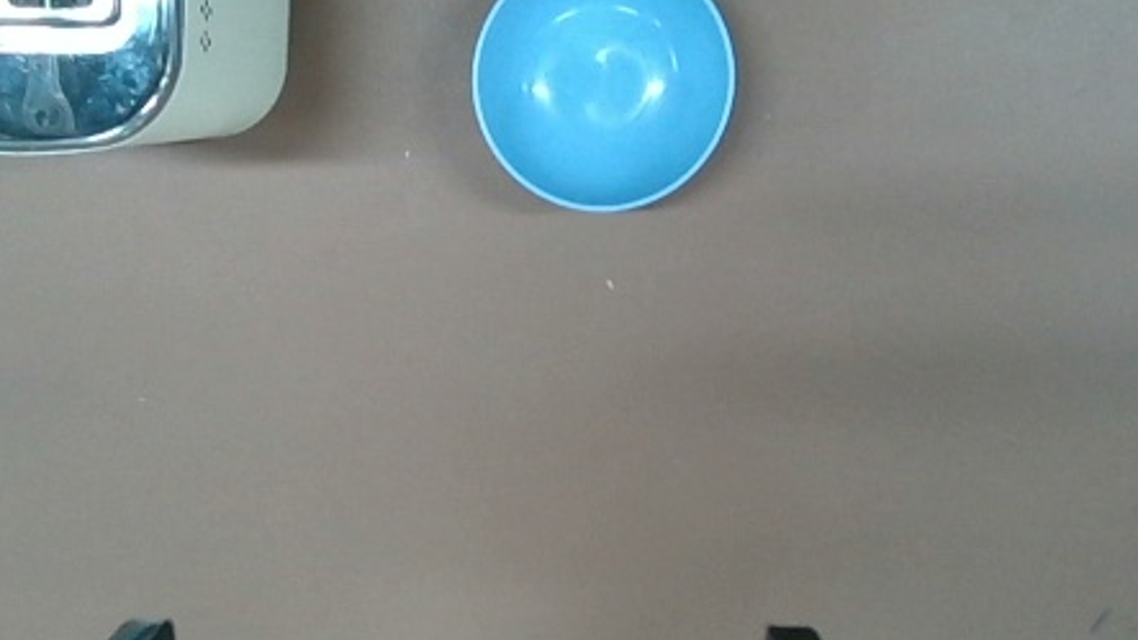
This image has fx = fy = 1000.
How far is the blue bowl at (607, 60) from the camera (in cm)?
53.5
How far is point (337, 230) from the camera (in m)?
0.59
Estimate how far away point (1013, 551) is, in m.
0.61
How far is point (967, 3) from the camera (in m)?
0.55
